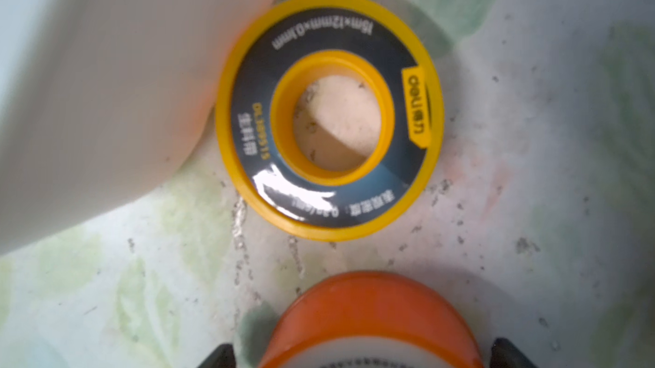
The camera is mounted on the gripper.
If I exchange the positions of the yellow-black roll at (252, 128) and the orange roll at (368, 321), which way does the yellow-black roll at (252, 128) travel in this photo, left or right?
right
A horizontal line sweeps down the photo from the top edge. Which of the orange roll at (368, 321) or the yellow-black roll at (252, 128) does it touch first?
the yellow-black roll
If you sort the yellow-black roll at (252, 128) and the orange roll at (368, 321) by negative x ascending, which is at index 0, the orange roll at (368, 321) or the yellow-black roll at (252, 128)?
the orange roll
